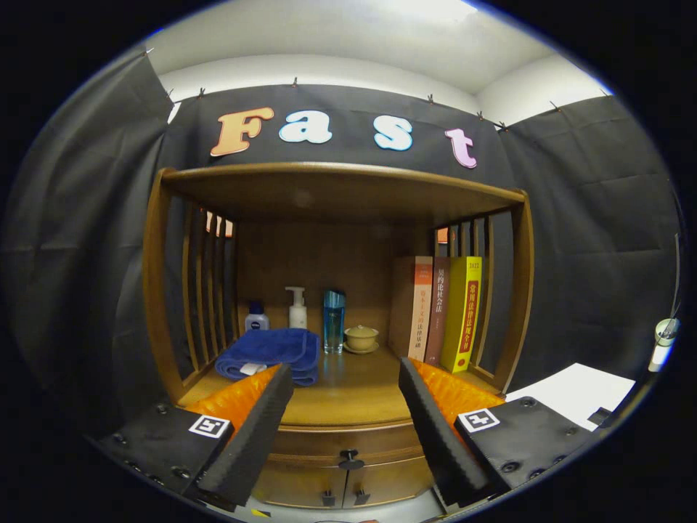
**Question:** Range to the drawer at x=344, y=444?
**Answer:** 25.4 cm

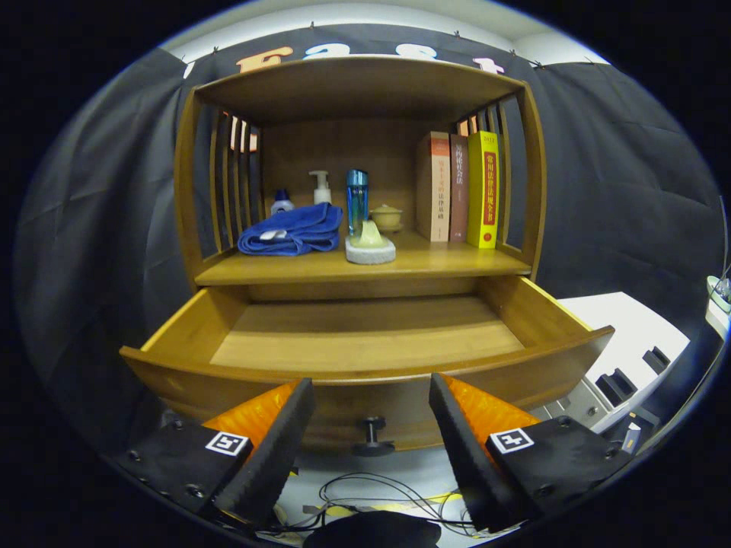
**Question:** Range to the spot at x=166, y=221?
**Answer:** 76.8 cm

